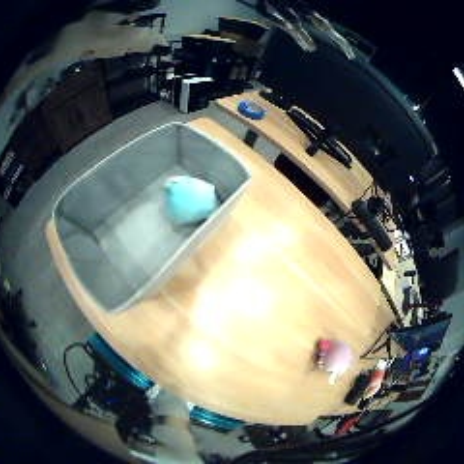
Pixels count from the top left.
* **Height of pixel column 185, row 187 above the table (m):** 0.105
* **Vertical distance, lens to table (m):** 0.370
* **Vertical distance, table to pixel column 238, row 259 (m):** 0.000
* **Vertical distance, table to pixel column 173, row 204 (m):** 0.090
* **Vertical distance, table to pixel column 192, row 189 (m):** 0.104
